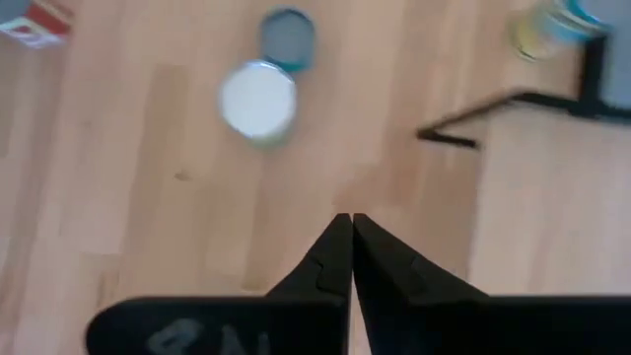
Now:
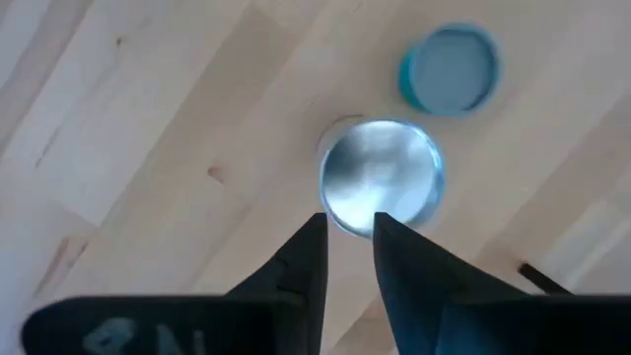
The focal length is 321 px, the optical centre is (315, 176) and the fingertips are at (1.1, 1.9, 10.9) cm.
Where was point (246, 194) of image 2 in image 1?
[209, 180]
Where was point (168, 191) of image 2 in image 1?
[156, 205]
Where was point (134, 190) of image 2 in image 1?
[133, 215]
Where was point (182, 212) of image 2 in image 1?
[172, 214]
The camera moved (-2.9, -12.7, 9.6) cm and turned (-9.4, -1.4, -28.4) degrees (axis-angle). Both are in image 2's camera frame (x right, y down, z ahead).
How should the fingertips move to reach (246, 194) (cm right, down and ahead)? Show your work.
Match in image 1: (209, 180)
Lens distortion: small
Without the rotation = (209, 180) rotated by (9.4, 1.4, 28.4) degrees = (239, 79)
Shift in y = 79 - 194 = -115 px
Pixels from centre = 79 - 176 = -97 px
Depth = (focal length · move down - pixels from centre · move ahead) / shift = (321 · (-12.7) - (-97) · 9.6) / (-115) = (-4076.7 - (-931.2)) / (-115) = -3145.5 / (-115) = 27.4 cm
Right of the camera = (x - centre x) · depth / focal length = (246 - 315) · 27.4 / 321 = -5.9 cm
Down from the camera = (y - centre y) · depth / focal length = (194 - 176) · 27.4 / 321 = 1.5 cm
From the fingertips = (right, down, depth) - fingertips = (-5.9, 1.5, 27.4) - (1.1, 1.9, 10.9) = (-7.0, -0.4, 16.5) cm
Would closing now pinch that exact spot? no
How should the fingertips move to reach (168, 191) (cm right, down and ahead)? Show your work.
Match in image 1: (156, 205)
Lens distortion: small
Without the rotation = (156, 205) rotated by (9.4, 1.4, 28.4) degrees = (181, 76)
Shift in y = 76 - 191 = -115 px
Pixels from centre = 76 - 176 = -100 px
Depth = (focal length · move down - pixels from centre · move ahead) / shift = (321 · (-12.7) - (-100) · 9.6) / (-115) = (-4076.7 - (-960)) / (-115) = -3116.7 / (-115) = 27.1 cm
Right of the camera = (x - centre x) · depth / focal length = (168 - 315) · 27.1 / 321 = -12.4 cm
Down from the camera = (y - centre y) · depth / focal length = (191 - 176) · 27.1 / 321 = 1.3 cm
From the fingertips = (right, down, depth) - fingertips = (-12.4, 1.3, 27.1) - (1.1, 1.9, 10.9) = (-13.5, -0.6, 16.2) cm
Would closing now pinch that exact spot? no
